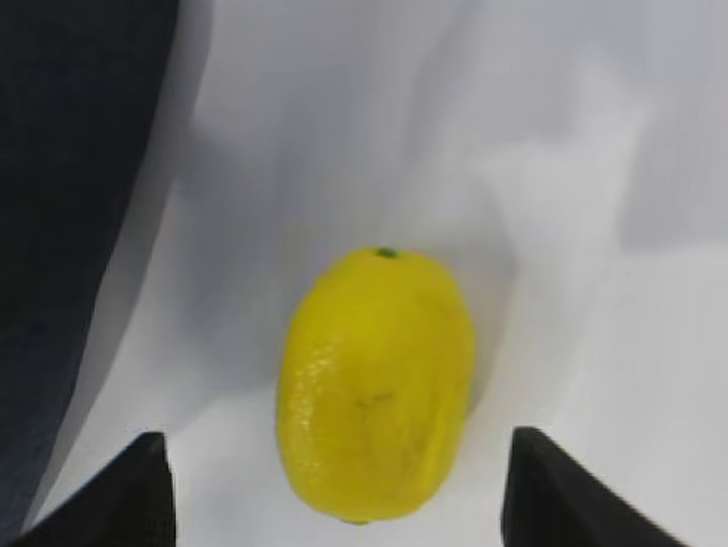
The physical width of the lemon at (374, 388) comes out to 0.05 metres.
